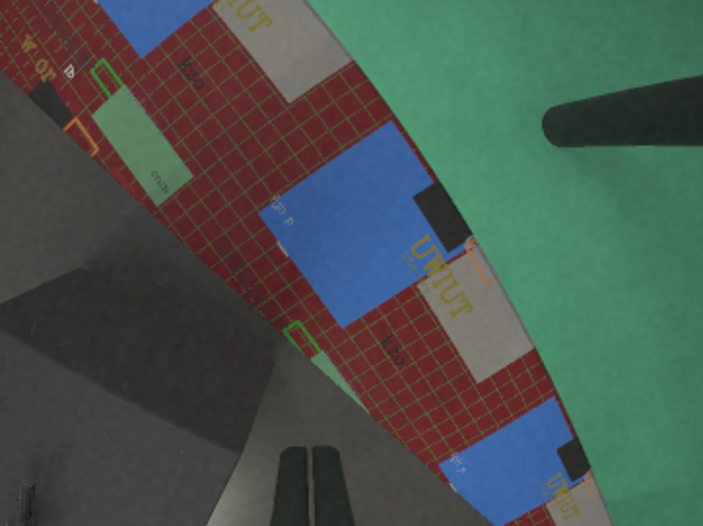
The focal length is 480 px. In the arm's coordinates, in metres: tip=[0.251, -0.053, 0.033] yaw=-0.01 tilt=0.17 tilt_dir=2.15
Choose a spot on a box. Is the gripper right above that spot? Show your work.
Box: pixel (105, 437)
Going straight down, the gripper lands at: (329, 311)
Offset right in the image: about -0.074 m
Offset up in the image: about -0.021 m
Image right, in the arm's axes = (cos(yaw), sin(yaw)) = (cos(-0.01), sin(-0.01)) = (1.000, -0.010)
Image up, in the arm's axes = (-sin(yaw), cos(yaw)) = (0.010, 1.000)
Move = offset right * image right + offset up * image up = -0.074 * (1.000, -0.010) + (-0.021) * (0.010, 1.000) = (-0.074, -0.020) m
Goal = tip + move = (0.251, -0.053) + (-0.074, -0.020) = (0.177, -0.073) m
Length of the move = sqrt((-0.074)^2 + (-0.020)^2) = 0.077 m
Lined up (within 0.02 m)? 0.077 >= 0.02, so no
